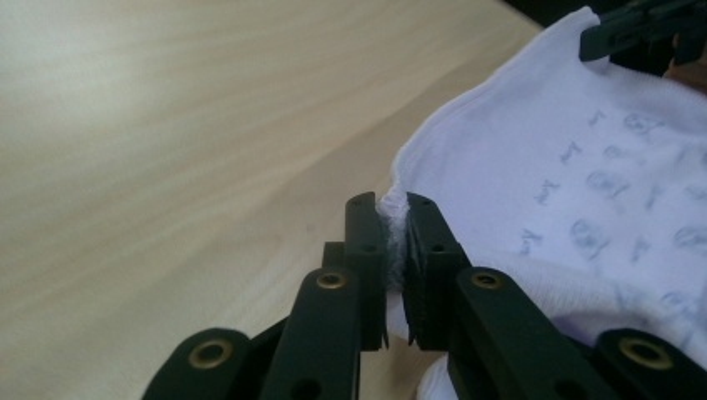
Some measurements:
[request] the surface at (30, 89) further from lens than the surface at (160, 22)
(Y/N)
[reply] N
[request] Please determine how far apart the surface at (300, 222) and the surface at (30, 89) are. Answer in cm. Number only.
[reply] 12.5
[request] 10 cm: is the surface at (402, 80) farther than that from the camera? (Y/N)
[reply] Y
